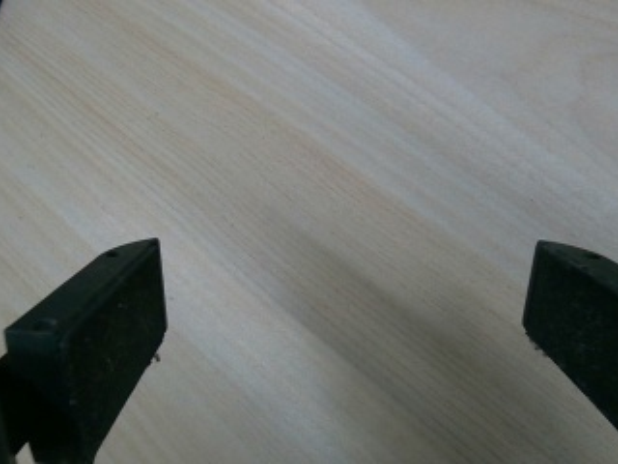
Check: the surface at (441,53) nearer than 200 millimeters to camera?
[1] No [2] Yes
[2]
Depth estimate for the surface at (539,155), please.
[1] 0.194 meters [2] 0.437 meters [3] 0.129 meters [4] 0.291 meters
[3]
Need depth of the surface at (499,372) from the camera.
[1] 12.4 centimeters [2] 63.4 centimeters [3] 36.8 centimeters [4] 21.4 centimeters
[1]
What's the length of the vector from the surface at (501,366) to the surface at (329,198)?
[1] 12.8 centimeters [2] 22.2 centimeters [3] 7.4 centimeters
[3]
